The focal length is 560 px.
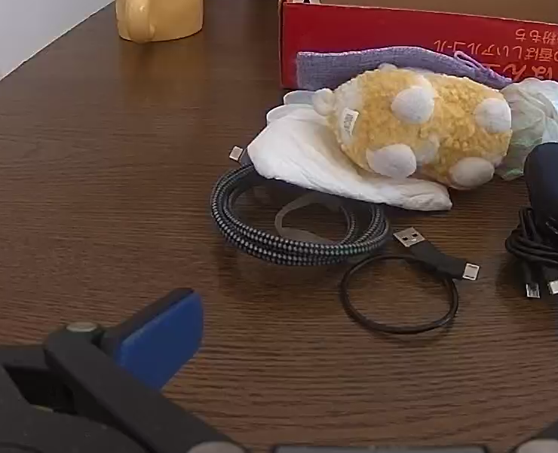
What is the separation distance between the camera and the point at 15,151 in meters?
0.359

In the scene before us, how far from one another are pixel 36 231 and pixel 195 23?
13.90 inches

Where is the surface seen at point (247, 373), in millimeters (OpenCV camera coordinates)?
(-13, 56, 211)

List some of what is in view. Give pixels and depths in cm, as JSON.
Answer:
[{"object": "table", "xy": [9, 179], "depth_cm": 32.8}]

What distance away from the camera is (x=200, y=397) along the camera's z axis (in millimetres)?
202

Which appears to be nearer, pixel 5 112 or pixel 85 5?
pixel 5 112

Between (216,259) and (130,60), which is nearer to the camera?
(216,259)

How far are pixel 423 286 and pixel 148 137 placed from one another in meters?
0.215

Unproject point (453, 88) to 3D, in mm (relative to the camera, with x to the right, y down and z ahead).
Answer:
(91, -72, 279)

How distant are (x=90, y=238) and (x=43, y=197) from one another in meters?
0.057

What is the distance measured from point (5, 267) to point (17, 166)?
107 mm

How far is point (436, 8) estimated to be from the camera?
0.581 m

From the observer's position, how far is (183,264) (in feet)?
0.869

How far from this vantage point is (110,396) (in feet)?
0.254

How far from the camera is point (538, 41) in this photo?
37.8 centimetres

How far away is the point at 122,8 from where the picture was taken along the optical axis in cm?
53.0

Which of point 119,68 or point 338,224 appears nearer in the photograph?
point 338,224

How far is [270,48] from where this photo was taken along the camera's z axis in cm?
52.6
